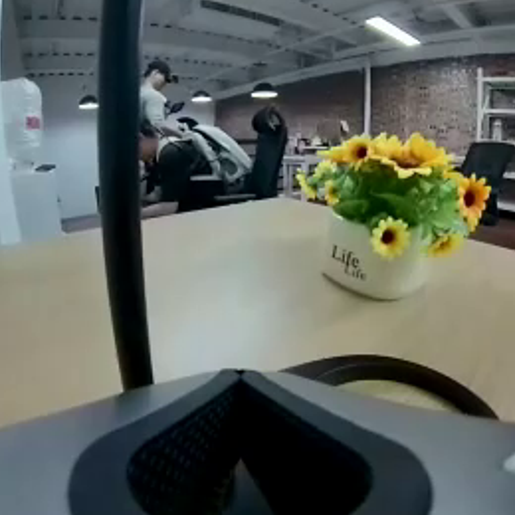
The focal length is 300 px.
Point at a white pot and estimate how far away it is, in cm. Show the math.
Pixel: (353, 266)
Edges: (324, 249), (425, 273)
Span in pixels = √((425 - 324)² + (273 - 249)²) = 104 px
True span ≈ 10.9 cm
Depth = focal length · true span / span in pixels = 300 · 10.9 / 104 = 31.4 cm
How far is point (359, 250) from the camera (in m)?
0.290
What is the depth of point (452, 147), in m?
3.961
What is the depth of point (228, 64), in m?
5.038
